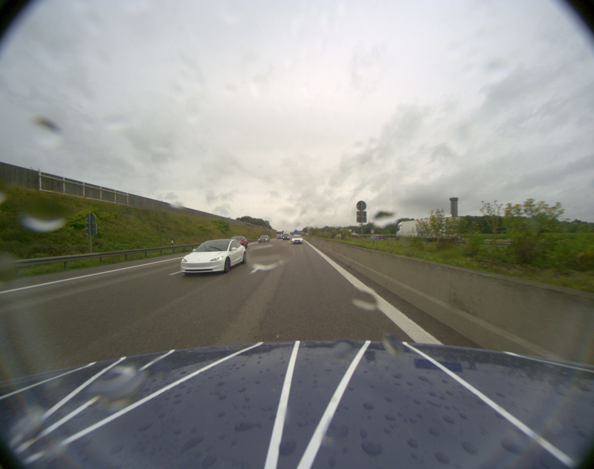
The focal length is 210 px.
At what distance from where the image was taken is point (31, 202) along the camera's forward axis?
1694cm

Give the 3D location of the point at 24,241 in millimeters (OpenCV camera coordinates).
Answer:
(-17961, 303, 13675)

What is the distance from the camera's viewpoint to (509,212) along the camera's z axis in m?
3.99

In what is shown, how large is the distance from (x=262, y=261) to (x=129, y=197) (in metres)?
30.1

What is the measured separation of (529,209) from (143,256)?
917 inches

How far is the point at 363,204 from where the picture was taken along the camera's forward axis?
1526cm

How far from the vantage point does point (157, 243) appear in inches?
997

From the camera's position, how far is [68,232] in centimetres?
1675

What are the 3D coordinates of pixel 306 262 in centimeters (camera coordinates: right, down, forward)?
(47, 151, 1233)

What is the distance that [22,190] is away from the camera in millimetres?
17899

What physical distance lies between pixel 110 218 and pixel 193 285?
72.1 feet

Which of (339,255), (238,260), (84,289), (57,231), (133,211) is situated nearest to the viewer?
(84,289)

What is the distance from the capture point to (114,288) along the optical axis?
7.24 metres

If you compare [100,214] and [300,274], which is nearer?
[300,274]

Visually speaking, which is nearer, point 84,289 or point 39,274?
point 84,289

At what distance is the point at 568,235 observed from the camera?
362cm

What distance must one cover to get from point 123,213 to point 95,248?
11.5 metres

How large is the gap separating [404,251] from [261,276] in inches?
232

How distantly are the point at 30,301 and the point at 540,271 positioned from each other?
12.3 metres

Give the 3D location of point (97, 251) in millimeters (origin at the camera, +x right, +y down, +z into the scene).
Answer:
(-16612, 1193, 17293)

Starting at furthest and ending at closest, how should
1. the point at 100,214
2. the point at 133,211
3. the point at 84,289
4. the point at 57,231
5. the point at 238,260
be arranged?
1. the point at 133,211
2. the point at 100,214
3. the point at 57,231
4. the point at 238,260
5. the point at 84,289

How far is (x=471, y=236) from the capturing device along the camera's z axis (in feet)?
19.8

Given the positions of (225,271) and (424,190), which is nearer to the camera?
(225,271)
